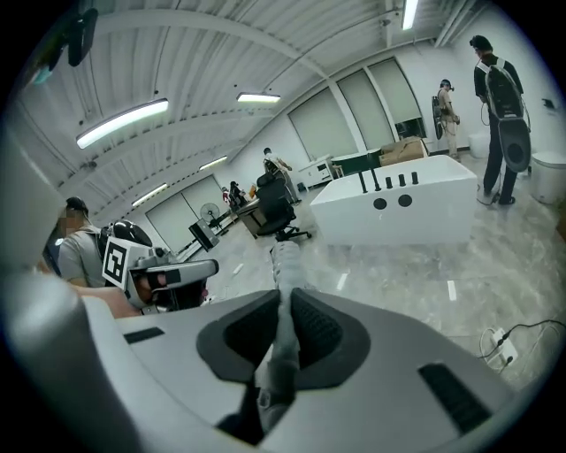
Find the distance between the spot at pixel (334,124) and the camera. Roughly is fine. about 314 centimeters
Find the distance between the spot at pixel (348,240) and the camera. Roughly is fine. about 138 centimeters
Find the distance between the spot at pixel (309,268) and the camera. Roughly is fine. about 143 centimeters
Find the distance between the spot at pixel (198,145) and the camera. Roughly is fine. about 310 centimeters
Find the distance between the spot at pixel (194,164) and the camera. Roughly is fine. about 368 centimeters
